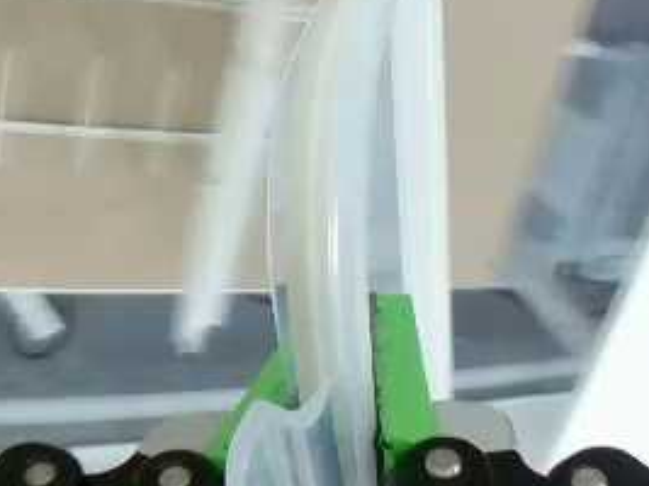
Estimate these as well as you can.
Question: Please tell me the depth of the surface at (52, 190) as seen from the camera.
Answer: 21.0 inches

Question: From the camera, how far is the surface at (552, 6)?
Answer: 23.1 inches

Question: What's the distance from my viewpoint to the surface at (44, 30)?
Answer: 18.8 inches

